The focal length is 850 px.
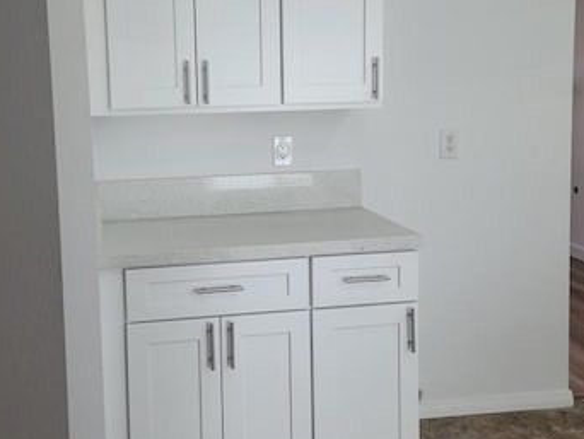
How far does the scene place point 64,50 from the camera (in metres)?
2.27

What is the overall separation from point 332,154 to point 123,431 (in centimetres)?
131

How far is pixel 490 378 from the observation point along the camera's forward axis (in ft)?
11.8

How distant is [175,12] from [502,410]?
211 cm

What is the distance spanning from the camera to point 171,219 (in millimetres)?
3139

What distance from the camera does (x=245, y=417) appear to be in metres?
2.75

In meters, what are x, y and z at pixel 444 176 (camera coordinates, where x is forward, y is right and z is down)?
(3.42, 0.61, -0.17)

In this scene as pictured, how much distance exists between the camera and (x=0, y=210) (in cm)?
247

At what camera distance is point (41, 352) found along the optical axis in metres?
2.49

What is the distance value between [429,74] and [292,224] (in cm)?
85

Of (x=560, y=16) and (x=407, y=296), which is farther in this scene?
(x=560, y=16)

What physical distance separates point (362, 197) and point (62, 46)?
147 cm

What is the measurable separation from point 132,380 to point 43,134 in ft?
2.70

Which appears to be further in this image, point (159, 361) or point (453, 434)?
point (453, 434)

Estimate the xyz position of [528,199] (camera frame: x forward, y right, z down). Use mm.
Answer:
(3501, 958, -87)

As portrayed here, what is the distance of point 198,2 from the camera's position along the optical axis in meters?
2.74

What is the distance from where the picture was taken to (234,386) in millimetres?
2723

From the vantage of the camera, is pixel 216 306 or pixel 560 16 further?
pixel 560 16

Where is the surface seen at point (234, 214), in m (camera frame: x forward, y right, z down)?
(3.21, -0.22, -0.02)

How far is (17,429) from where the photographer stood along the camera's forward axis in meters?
2.60

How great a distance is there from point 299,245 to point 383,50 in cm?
92
